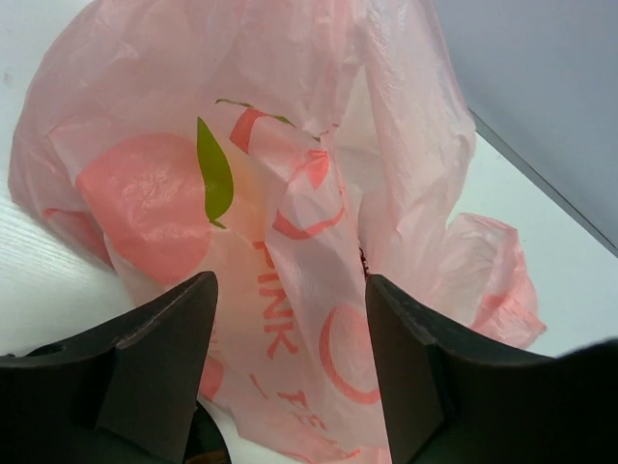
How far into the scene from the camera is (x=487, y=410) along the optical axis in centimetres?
5.4

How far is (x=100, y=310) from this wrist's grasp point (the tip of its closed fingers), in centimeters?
18.0

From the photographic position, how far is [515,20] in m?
0.386

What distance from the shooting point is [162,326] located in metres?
0.095

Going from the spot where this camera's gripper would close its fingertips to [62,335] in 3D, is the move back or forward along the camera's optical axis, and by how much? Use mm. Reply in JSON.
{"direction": "forward", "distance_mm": 99}

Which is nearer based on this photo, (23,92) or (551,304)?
(23,92)

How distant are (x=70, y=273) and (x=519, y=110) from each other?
54.3 cm

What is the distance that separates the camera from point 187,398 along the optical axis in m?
0.116

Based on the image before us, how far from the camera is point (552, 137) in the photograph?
0.524 meters

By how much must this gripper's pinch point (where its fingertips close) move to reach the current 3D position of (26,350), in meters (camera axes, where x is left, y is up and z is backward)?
(0.172, -0.055, -0.088)

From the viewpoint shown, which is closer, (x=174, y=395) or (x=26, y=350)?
(x=174, y=395)

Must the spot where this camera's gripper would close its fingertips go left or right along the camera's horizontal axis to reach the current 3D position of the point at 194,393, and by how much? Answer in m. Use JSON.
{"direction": "left", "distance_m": 0.031}

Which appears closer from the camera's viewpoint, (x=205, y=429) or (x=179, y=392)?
(x=179, y=392)

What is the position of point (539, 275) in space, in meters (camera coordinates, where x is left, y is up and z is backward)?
(-0.356, -0.057, -0.567)

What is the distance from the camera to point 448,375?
0.216ft

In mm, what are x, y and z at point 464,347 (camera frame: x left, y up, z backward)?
(-33, -22, -76)

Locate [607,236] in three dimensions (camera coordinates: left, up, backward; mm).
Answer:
(-581, 3, -714)

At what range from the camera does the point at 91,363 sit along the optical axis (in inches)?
2.55

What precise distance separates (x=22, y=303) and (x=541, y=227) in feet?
2.164

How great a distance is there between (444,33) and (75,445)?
0.494 m

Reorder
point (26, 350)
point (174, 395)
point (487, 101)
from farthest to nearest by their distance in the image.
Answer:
point (487, 101)
point (26, 350)
point (174, 395)

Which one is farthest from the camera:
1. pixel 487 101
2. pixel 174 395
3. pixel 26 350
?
pixel 487 101

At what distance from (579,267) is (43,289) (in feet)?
2.481

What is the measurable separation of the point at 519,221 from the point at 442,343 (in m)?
0.566

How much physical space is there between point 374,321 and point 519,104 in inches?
19.04

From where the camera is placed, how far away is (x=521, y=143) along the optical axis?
555 millimetres

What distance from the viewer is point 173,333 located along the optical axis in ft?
0.340
